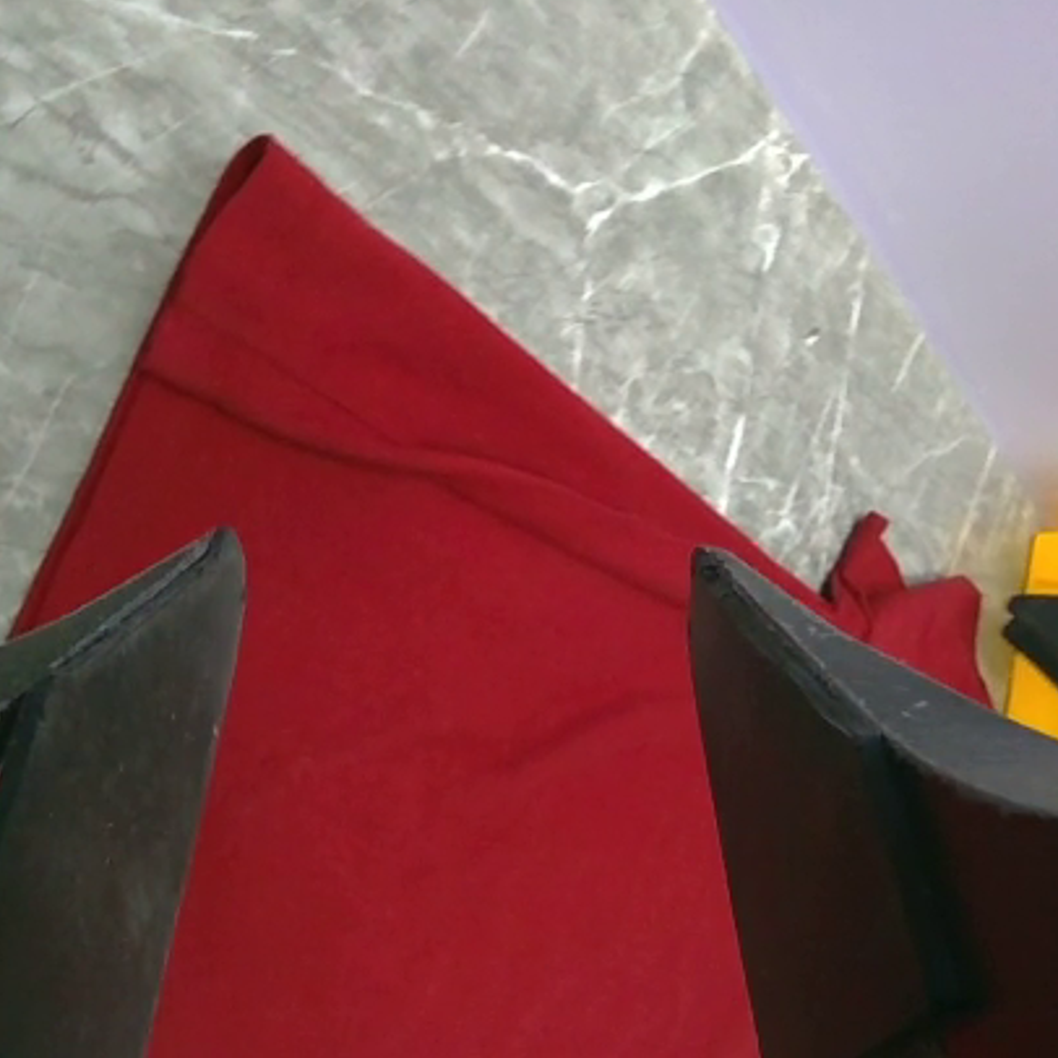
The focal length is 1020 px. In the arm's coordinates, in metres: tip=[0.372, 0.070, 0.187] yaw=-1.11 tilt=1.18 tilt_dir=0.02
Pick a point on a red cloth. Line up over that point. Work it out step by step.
Red cloth: at (459, 861)
Spot straight below the gripper: (20, 556)
Error right in the image ≈ 0.163 m
Error up in the image ≈ -0.110 m
Image right, in the arm's axes = (cos(yaw), sin(yaw)) = (cos(-1.11), sin(-1.11)) = (0.445, -0.896)
Image up, in the arm's axes = (-sin(yaw), cos(yaw)) = (0.896, 0.445)
Move = error right × image right + error up × image up = 0.163 × (0.445, -0.896) + (-0.110) × (0.896, 0.445) = (-0.026, -0.195) m
New position = tip + move = (0.372, 0.070) + (-0.026, -0.195) = (0.346, -0.125) m
Distance to move = √((-0.026)² + (-0.195)²) = 0.197 m
Already lined up (within 0.02 m)? 0.197 ≥ 0.02, so no
